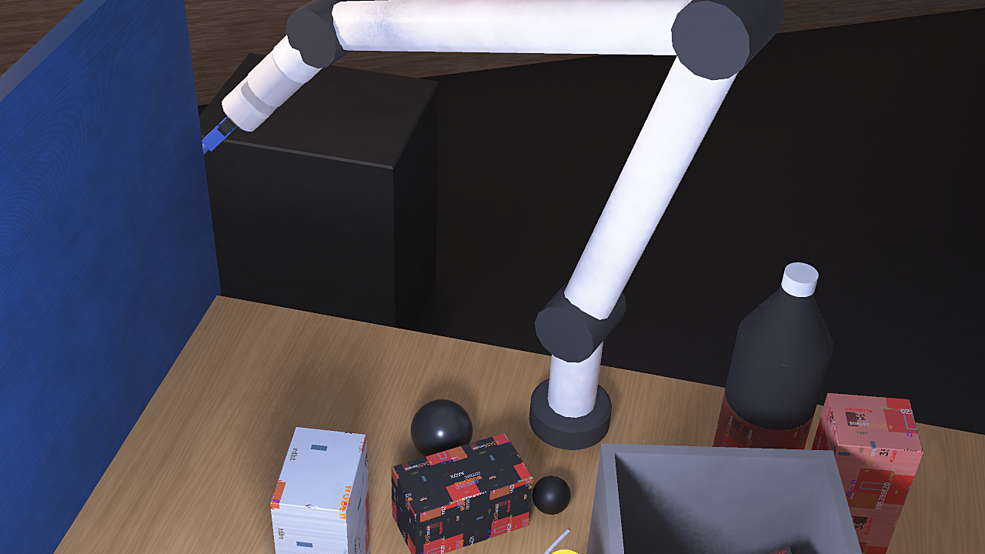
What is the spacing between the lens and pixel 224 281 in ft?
8.681

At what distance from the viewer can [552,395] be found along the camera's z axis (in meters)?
1.350

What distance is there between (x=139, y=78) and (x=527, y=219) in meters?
1.984

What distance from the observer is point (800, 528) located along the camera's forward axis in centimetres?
112.3

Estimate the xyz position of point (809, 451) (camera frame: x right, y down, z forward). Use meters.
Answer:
(0.273, 0.150, 1.072)

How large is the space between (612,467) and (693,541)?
144mm

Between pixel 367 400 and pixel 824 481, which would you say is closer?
pixel 824 481

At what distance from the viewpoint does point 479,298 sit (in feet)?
9.569

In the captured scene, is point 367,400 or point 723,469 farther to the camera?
point 367,400

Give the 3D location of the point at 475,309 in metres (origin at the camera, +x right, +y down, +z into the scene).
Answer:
(-0.040, 0.076, 2.886)

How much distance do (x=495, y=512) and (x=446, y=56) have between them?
2.605 m

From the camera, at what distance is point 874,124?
3598mm

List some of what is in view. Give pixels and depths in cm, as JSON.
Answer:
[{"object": "ball", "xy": [551, 495], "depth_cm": 126.5}]

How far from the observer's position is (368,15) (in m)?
1.294

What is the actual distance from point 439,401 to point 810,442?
1.372ft

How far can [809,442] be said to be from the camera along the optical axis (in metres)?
1.386

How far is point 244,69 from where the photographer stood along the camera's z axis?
8.619 ft
